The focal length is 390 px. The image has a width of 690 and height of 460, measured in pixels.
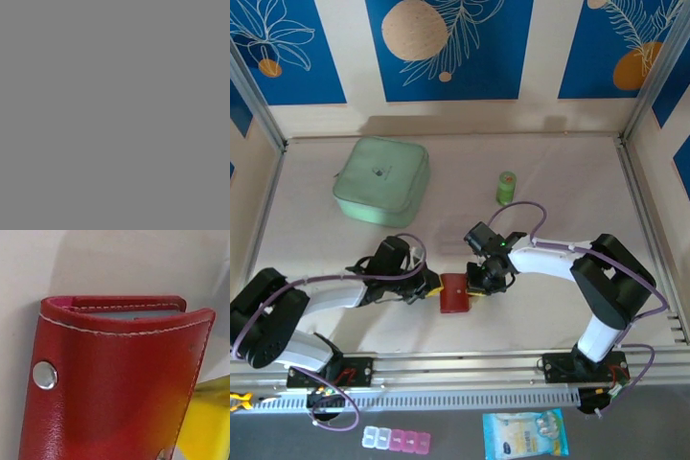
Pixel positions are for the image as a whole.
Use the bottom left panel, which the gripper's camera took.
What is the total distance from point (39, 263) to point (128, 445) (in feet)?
0.177

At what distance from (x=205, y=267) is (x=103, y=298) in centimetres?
6.5

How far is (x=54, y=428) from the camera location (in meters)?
0.097

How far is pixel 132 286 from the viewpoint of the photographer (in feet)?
0.402

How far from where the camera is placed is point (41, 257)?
0.091 m

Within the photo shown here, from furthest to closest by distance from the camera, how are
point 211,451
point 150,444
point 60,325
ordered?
1. point 211,451
2. point 150,444
3. point 60,325

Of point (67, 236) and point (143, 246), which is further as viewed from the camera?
point (143, 246)

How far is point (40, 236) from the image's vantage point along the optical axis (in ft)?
0.292

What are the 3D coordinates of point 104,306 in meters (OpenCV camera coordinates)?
(-0.003, -0.011, 0.109)

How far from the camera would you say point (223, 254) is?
0.543 feet

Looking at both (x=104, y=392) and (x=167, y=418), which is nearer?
(x=104, y=392)

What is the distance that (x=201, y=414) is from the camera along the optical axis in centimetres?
14.6

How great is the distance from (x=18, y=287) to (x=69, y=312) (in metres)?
0.013

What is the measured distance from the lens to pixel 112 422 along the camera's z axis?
100 millimetres

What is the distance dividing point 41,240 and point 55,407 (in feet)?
0.129

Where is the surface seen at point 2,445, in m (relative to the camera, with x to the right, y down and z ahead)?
(-0.030, 0.026, 0.101)

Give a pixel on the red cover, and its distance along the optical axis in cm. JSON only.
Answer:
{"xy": [104, 404], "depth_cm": 9.7}

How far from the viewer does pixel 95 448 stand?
10.1 cm
